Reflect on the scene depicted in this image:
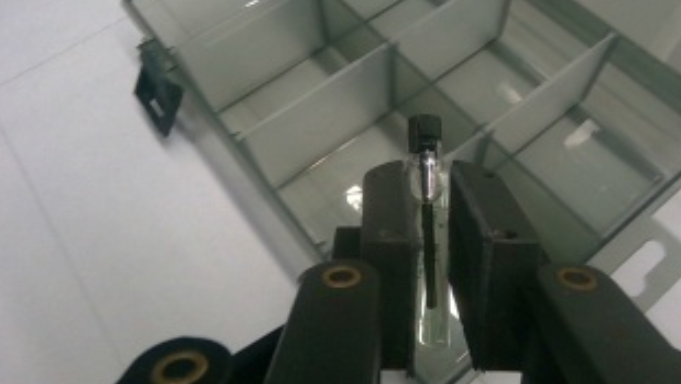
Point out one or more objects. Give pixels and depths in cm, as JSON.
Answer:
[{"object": "small vial", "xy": [425, 198], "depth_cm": 9.4}]

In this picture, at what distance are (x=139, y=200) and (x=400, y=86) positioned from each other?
0.115m

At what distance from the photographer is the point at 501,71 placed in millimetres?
203

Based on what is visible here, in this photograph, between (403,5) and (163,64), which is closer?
(163,64)

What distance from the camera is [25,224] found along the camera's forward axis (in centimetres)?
20.2

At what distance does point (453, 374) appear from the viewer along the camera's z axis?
0.386 ft

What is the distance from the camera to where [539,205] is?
0.468ft

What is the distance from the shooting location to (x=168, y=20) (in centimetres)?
20.6

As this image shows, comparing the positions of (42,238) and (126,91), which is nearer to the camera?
(42,238)

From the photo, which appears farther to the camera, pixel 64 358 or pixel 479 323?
pixel 64 358

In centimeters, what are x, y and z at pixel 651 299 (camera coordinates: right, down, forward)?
(8.7, 3.0, 12.6)

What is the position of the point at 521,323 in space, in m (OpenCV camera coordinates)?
(0.028, 0.021, 0.073)

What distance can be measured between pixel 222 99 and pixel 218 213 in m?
0.050

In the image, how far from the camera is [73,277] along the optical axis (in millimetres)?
189

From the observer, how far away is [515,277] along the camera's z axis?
0.071 m

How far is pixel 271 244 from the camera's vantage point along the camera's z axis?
7.27 inches

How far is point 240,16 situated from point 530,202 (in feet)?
0.408

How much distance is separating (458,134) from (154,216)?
12.2 cm
